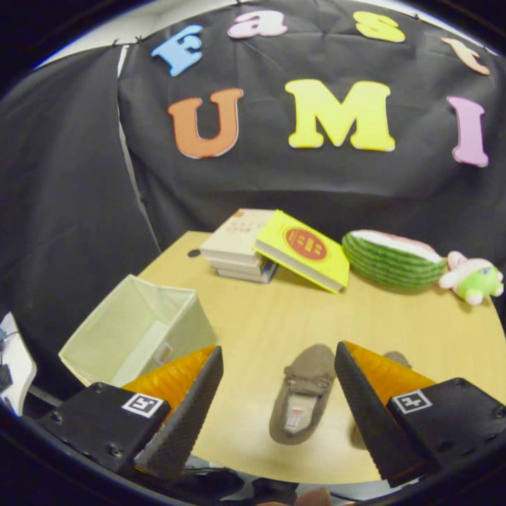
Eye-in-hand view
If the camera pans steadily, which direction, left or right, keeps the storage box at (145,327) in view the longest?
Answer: Left
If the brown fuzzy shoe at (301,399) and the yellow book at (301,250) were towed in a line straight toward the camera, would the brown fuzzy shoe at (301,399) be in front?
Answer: Yes
